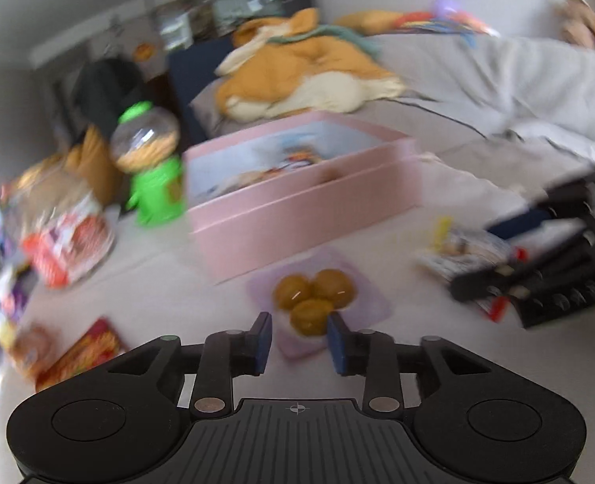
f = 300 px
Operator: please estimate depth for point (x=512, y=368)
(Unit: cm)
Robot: Roughly 11.8 centimeters.
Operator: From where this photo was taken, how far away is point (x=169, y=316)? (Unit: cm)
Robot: Roughly 20.5 centimeters.
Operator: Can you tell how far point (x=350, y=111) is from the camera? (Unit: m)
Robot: Roughly 0.844 meters.
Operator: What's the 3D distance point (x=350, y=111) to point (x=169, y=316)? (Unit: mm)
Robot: Roughly 828 millimeters.
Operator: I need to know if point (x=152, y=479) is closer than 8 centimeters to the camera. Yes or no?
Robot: Yes.
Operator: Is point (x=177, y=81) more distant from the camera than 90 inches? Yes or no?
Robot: No.
